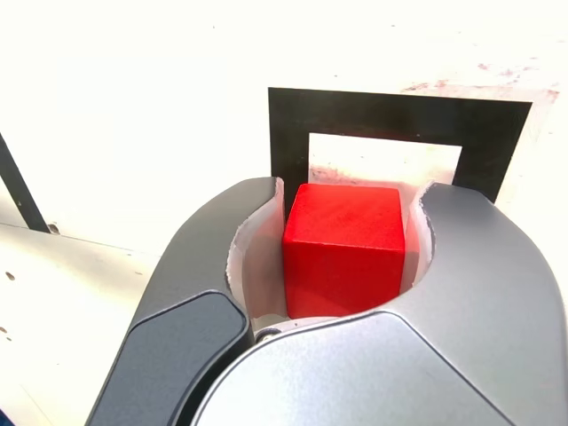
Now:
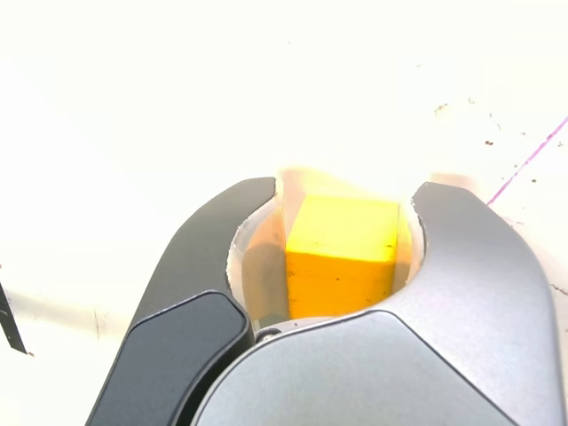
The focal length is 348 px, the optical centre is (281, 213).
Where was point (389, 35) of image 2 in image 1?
out of view
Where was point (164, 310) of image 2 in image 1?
on the gripper
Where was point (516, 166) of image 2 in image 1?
out of view
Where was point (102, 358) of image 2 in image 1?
[135, 163]
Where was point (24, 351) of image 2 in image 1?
[44, 227]
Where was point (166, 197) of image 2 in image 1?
out of view
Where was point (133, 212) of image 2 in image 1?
out of view
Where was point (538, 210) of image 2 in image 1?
out of view
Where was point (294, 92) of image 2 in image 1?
out of view
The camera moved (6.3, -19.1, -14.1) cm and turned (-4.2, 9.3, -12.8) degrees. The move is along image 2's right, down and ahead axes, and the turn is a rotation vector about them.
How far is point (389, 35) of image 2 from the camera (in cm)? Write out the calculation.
Match in image 1: out of view, so can't triangulate
Estimated depth: about 11.6 cm
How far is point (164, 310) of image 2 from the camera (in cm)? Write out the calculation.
Match in image 1: it moves with the camera, so can't triangulate
Estimated depth: about 7.2 cm
